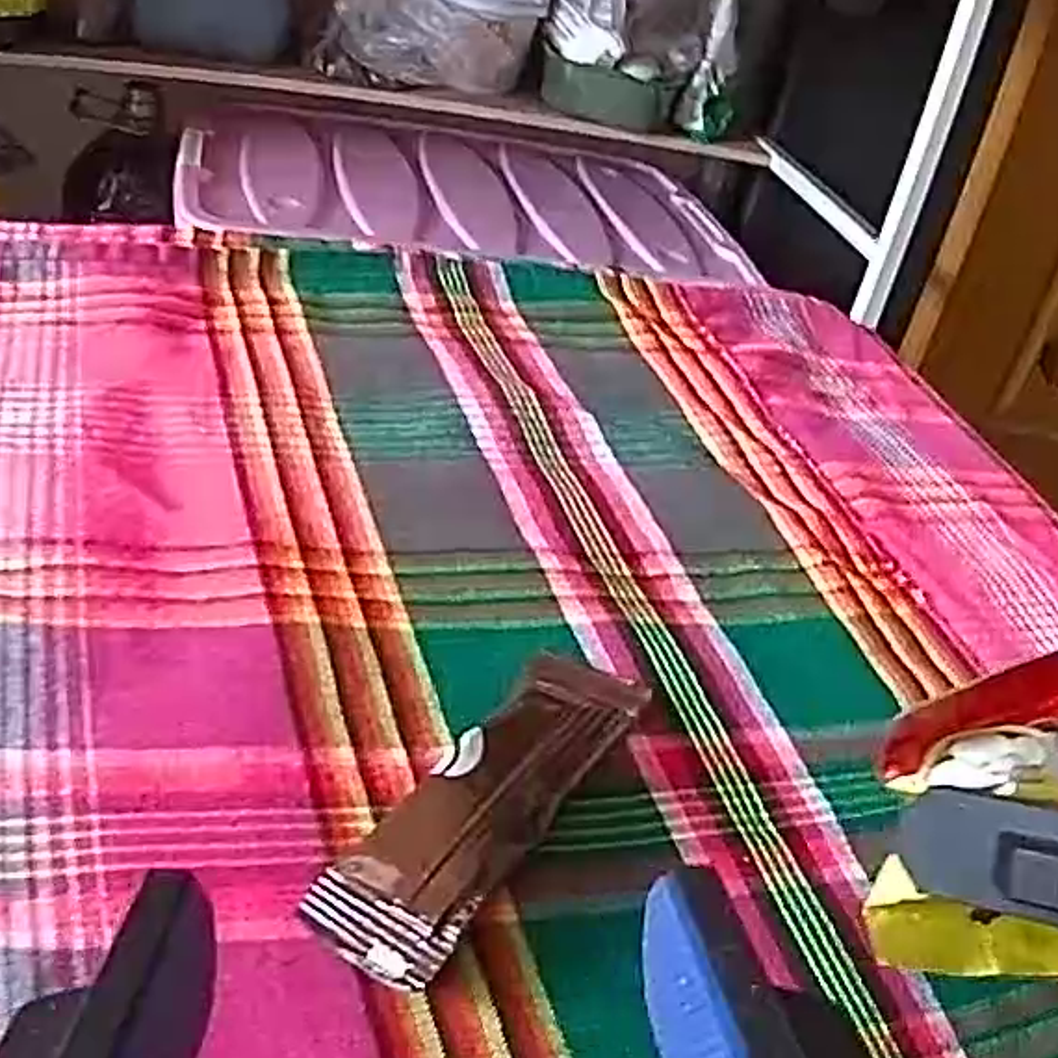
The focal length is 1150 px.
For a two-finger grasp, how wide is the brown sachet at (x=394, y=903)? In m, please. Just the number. 0.022
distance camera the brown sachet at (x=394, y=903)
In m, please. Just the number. 0.183
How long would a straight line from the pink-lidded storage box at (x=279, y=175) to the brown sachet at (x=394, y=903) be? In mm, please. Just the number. 913
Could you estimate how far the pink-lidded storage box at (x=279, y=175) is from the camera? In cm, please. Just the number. 97.7
